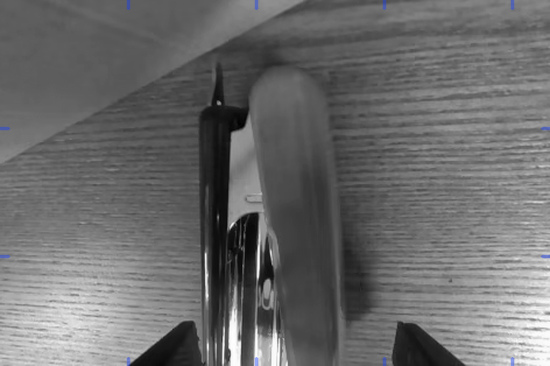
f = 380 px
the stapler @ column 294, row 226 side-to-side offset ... 1 millimeter left.
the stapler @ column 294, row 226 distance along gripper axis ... 7 millimeters.
